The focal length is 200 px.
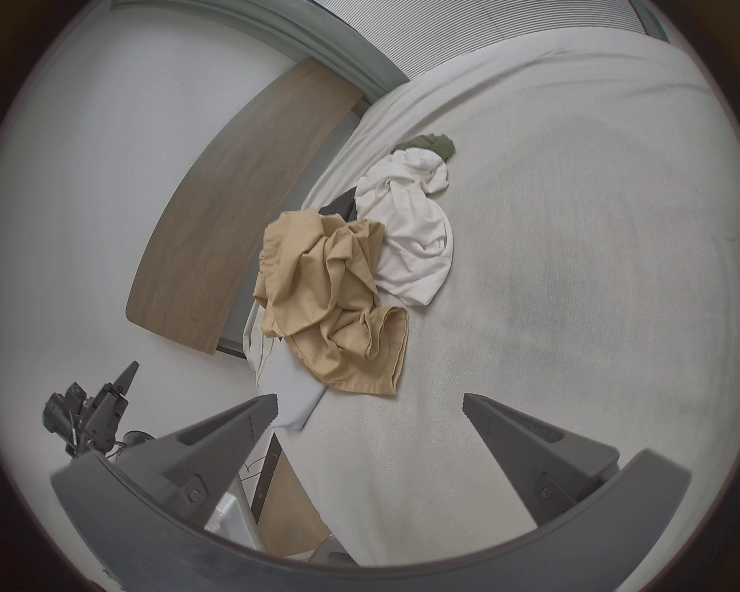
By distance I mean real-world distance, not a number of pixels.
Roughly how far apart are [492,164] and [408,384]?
28.6 centimetres

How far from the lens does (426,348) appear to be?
0.193 metres

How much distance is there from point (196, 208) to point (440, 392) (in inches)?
34.89

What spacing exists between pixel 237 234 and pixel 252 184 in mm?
207

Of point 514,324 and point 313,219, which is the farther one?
point 313,219

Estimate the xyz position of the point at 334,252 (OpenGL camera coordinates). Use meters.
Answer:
(-0.038, 0.048, -0.212)

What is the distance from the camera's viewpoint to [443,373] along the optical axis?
170mm

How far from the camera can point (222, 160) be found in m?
0.559

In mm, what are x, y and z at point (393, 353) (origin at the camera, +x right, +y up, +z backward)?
(26, -60, -210)

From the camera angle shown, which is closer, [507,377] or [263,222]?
[507,377]

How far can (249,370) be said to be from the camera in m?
0.810

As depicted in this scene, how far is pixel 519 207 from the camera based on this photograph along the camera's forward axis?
0.544 feet

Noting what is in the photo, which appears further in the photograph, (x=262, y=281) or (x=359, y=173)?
(x=359, y=173)

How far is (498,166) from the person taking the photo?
197mm

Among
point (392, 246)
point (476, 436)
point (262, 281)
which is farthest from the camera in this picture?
point (262, 281)

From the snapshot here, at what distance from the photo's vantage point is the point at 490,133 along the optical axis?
220 mm

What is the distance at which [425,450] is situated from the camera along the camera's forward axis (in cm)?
14.8

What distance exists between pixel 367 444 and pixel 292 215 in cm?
29.2

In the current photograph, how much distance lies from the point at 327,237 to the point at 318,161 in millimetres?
836

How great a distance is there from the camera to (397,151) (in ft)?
1.038

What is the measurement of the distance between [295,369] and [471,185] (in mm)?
380

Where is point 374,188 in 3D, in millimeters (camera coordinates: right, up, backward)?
(9, 164, -281)

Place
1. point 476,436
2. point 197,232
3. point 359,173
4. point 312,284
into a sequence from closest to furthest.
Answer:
point 476,436
point 312,284
point 359,173
point 197,232
